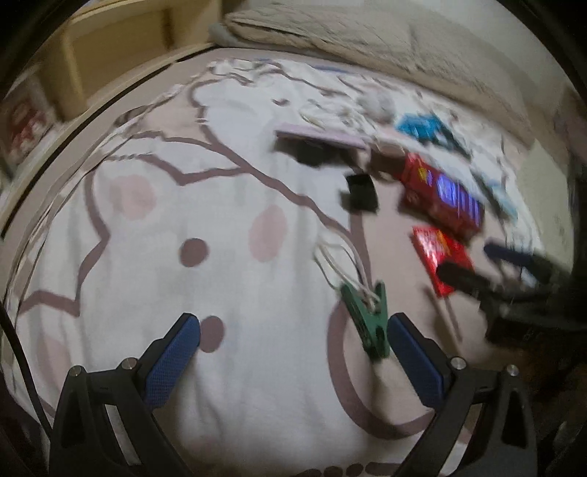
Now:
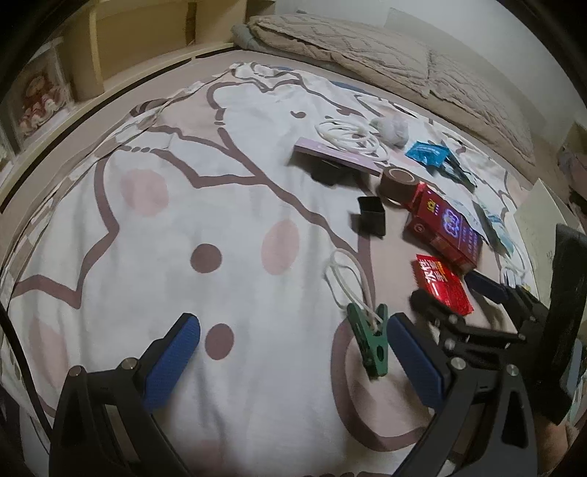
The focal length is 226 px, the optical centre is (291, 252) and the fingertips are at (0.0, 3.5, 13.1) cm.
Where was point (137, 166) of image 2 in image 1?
[123, 173]
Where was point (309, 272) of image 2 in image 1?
[298, 255]
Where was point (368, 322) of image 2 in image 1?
[365, 302]
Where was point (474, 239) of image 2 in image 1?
[475, 205]
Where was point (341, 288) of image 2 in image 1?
[333, 270]
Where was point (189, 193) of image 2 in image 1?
[175, 191]
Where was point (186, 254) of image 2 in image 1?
[174, 251]
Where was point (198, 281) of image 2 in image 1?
[187, 277]
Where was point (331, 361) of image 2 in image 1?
[327, 344]
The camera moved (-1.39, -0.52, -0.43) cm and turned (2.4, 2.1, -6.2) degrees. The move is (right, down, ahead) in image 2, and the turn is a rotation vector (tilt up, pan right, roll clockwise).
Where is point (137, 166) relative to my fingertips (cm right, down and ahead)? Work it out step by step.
Match in image 1: (123, 173)
Lens distortion: too large to triangulate
Estimated depth ≈ 17.2 cm
Right of the camera ≈ -15.2 cm
Down from the camera ≈ -8.4 cm
Offset = (right, down, depth) − fingertips = (-15.2, -8.4, 17.2) − (0.0, 3.5, 13.1) = (-15.2, -11.9, 4.1) cm
Would the fingertips close on that exact spot? no
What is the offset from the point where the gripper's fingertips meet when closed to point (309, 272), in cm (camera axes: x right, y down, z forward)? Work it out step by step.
Match in image 1: (298, 255)
Lens distortion: small
Without the rotation = (298, 255) rotated by (-2.4, -2.1, 6.2) degrees = (289, 265)
Parallax in x = 289 − 309 = -20 px
Pixels from centre = 289 − 291 = -2 px
Depth = (focal length × move right − pixels from centre × move ahead) ÷ parallax = (226 × (-1.39) − (-2) × (-0.43)) ÷ (-20) = (-314.14 − 0.86) ÷ (-20) = -315 ÷ (-20) = 15.8 cm
Right of the camera = (x − centre x) × depth ÷ focal length = (309 − 291) × 15.8 ÷ 226 = 1.3 cm
Down from the camera = (y − centre y) × depth ÷ focal length = (272 − 252) × 15.8 ÷ 226 = 1.4 cm
Offset = (right, down, depth) − fingertips = (1.3, 1.4, 15.8) − (0.0, 3.5, 13.1) = (1.3, -2.1, 2.7) cm
Would the fingertips close on that exact spot? no
